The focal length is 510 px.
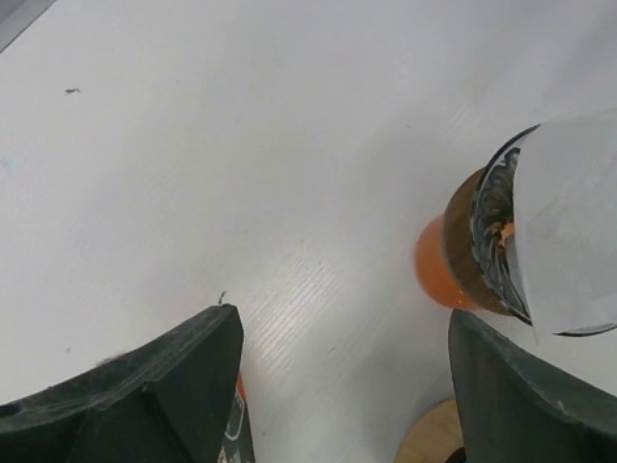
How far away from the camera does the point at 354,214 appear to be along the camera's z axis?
45.6cm

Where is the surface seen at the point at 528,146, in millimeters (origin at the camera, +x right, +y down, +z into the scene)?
(98, -38, 222)

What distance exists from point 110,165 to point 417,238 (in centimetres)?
27.7

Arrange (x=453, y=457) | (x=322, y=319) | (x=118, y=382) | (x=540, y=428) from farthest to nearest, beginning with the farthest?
(x=322, y=319), (x=453, y=457), (x=118, y=382), (x=540, y=428)

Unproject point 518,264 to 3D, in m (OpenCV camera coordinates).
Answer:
(0.092, 0.014, 0.218)

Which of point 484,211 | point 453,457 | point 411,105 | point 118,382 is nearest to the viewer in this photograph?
point 118,382

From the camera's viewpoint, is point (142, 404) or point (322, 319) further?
point (322, 319)

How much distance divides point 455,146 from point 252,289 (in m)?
0.224

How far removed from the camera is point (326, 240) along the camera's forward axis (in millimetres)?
453

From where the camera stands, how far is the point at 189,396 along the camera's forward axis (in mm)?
107

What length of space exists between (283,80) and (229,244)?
157mm

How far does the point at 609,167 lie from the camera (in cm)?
22.4

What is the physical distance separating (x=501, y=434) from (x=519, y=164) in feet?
0.524

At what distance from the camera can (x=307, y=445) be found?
42.4 centimetres

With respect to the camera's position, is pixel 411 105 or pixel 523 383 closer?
pixel 523 383

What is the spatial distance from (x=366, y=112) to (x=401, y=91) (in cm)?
3.9

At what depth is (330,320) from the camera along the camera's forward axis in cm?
44.1

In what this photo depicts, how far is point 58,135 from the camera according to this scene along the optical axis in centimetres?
47.6

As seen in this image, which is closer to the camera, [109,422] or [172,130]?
[109,422]

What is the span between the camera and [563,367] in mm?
428

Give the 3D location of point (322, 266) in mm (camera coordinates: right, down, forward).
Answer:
(13, 31, 449)

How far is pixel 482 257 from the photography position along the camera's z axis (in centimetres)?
24.8

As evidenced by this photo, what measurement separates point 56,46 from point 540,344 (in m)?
0.509
